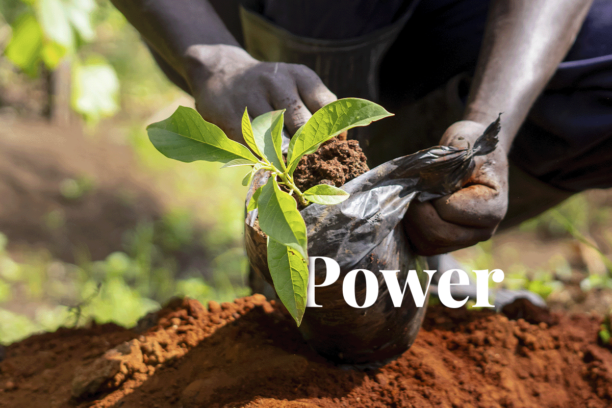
sensor-to-small green plant on ground distance: 521 mm.
the surface at (507, 99)-the surface at (360, 224) closer to camera: The surface at (360, 224).
the surface at (198, 55) or the crumpled plastic bag nearer camera: The crumpled plastic bag.
Distance (the small green plant on ground at (272, 158), the surface at (360, 224)): 85 mm.
range to the surface at (333, 166): 550 mm.
